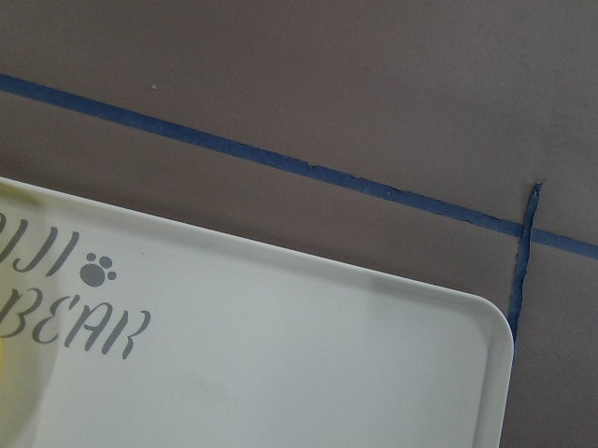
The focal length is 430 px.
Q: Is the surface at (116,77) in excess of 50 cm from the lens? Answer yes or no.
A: no
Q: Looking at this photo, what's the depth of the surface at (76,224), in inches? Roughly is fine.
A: approximately 10 in
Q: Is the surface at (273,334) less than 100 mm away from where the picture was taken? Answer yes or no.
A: no
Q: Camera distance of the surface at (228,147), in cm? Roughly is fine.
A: approximately 28 cm
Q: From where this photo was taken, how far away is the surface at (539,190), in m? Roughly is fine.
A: approximately 0.32 m
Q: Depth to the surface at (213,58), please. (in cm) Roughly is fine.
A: approximately 28 cm
